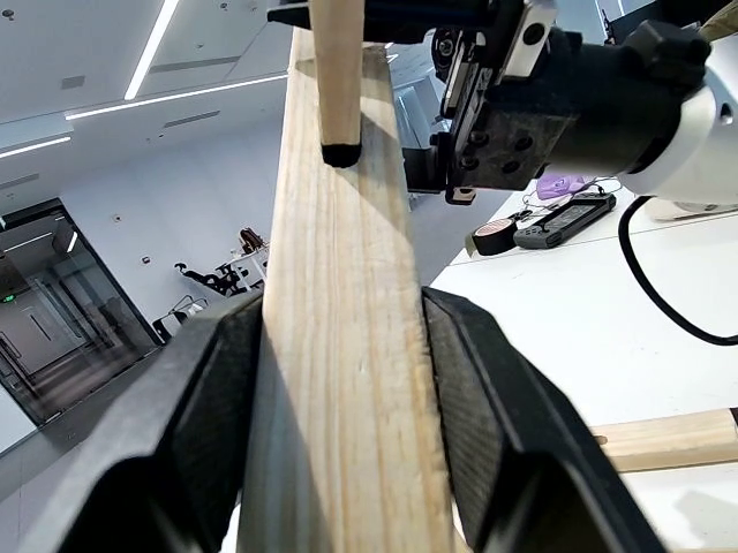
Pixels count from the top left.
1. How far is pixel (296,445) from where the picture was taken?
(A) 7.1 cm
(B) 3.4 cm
A
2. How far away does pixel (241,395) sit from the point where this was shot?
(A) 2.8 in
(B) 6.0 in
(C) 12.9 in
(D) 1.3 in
A
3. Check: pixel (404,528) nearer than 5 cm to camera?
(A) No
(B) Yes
A
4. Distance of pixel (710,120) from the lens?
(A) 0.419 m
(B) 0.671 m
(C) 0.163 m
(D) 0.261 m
C
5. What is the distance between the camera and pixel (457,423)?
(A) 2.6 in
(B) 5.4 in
A
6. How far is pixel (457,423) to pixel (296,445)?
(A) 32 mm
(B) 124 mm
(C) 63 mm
A
